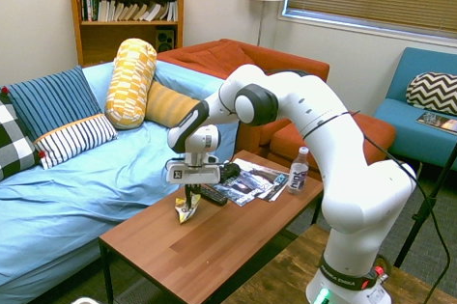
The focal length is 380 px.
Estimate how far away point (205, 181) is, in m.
1.43
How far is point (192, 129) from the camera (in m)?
1.17
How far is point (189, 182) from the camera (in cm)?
141.9
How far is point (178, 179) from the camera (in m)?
1.41
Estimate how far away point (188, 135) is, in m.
1.20
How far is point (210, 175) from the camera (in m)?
1.43
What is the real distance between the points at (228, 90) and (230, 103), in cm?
3.7
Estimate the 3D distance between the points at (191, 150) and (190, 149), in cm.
0.6
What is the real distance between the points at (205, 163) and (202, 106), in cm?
31.3
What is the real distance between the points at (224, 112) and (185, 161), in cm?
33.9
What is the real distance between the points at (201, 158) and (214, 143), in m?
0.11
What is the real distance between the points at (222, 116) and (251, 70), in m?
0.16
